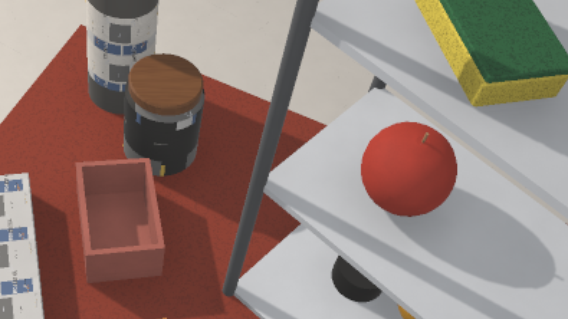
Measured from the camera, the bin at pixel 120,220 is 849 mm away.
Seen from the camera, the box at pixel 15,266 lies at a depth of 755 mm.
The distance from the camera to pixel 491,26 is 508 mm.
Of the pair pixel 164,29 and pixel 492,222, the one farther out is pixel 164,29.
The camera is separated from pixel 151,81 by 824 mm.
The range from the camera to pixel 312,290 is 834 mm.
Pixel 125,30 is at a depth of 840 mm.
